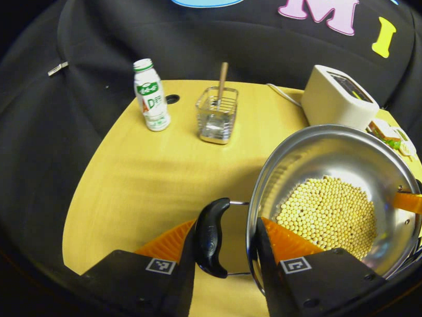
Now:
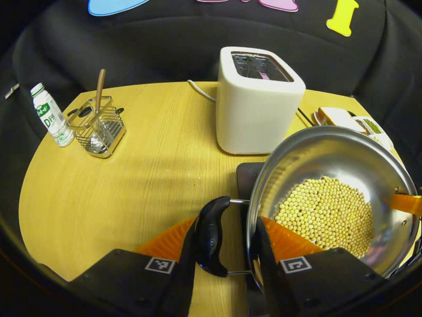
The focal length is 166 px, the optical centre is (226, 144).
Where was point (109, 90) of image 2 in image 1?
[189, 82]
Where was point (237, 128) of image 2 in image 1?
hidden
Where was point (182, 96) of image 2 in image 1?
[269, 97]
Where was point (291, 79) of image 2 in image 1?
[368, 99]
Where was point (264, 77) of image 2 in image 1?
[355, 96]
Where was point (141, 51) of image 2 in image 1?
[224, 50]
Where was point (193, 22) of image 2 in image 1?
[275, 33]
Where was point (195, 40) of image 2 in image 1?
[275, 49]
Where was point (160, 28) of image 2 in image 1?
[246, 33]
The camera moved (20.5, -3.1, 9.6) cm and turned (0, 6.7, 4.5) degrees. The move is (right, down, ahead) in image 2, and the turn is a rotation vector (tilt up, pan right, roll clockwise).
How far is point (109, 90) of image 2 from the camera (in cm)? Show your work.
Same point in image 1: (189, 82)
Lens distortion: too large to triangulate
Depth by eye ≈ 48.0 cm
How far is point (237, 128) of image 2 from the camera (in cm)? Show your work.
Same point in image 1: hidden, so can't triangulate
Depth by eye ≈ 25.7 cm
